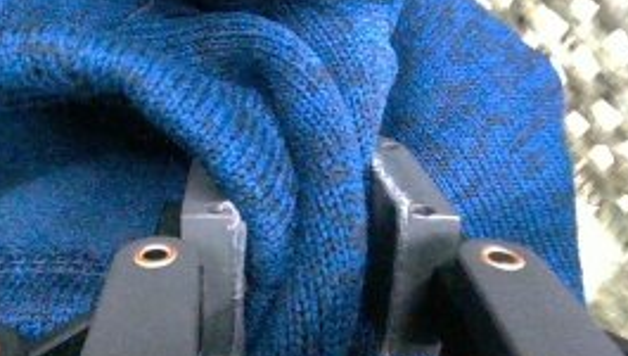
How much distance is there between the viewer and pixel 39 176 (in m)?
0.101

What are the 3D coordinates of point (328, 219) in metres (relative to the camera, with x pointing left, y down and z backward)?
(-0.002, 0.006, -0.083)

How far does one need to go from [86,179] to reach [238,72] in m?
0.042

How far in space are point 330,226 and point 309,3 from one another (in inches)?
1.59

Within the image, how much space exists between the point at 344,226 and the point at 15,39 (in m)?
0.062

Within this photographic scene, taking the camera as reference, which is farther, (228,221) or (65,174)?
(65,174)

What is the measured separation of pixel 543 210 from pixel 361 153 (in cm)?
4.4

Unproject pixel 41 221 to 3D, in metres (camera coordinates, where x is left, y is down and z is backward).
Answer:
(0.054, 0.009, -0.096)

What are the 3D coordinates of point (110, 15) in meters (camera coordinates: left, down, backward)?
(0.039, -0.031, -0.092)

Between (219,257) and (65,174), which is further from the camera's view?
(65,174)

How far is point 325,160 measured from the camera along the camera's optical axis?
0.275ft

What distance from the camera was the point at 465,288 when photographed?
7.1 centimetres

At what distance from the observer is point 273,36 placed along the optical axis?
0.278ft

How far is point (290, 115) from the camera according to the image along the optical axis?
0.279 feet

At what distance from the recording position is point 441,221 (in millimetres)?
78

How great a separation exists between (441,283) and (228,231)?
3.1 centimetres

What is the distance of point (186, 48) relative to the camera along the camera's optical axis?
8.8 cm

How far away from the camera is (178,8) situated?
93mm

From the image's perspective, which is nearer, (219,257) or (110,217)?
(219,257)

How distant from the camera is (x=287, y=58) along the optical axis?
0.084 m

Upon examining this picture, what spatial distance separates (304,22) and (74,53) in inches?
1.58
